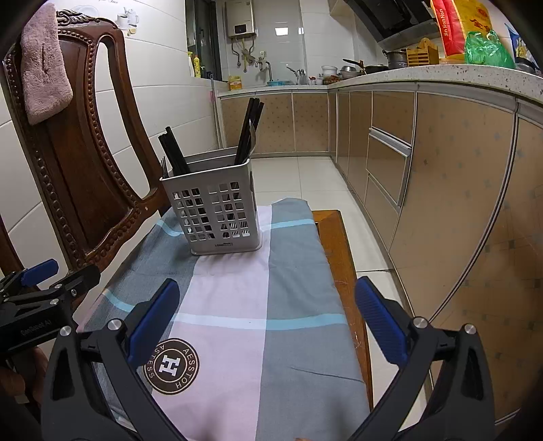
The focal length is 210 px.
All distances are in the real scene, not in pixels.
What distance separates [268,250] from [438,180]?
510 millimetres

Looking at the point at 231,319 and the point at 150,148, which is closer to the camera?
the point at 231,319

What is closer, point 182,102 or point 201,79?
point 182,102

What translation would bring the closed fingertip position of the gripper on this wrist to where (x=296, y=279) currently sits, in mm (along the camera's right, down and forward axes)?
(39, 48, 162)

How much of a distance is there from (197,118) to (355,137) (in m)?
1.202

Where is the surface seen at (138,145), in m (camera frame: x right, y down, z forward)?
(-0.289, -0.167, 0.379)

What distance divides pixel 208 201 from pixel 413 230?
666 mm

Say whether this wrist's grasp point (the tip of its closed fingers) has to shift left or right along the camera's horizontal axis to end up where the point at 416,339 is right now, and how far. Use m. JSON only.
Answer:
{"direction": "right", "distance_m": 0.053}

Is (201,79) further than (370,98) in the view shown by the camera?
Yes

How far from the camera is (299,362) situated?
18.5cm

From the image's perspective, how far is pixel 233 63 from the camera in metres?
2.100

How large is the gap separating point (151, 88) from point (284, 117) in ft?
4.750

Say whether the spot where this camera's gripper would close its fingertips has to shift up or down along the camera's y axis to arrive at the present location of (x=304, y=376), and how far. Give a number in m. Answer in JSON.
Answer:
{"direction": "down", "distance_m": 0.123}

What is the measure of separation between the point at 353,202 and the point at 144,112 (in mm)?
1385

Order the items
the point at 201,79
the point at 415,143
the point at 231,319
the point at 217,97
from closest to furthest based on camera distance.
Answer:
the point at 231,319 → the point at 415,143 → the point at 201,79 → the point at 217,97

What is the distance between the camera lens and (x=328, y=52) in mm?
1660

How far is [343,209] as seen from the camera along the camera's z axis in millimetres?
1265

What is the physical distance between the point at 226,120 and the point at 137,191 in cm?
152.8

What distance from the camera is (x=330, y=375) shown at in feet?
0.530

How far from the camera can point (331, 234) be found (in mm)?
380

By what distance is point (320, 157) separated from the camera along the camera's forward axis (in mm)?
2166

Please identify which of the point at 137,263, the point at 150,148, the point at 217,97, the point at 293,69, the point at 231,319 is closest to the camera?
the point at 231,319

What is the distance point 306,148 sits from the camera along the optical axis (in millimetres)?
2166

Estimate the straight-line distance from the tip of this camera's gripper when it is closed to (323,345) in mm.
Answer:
135

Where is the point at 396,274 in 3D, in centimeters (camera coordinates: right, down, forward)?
(54.0, 22.9, 74.8)

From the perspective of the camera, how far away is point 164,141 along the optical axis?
322mm

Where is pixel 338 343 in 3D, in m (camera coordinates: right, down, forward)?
(0.076, 0.136, 0.193)
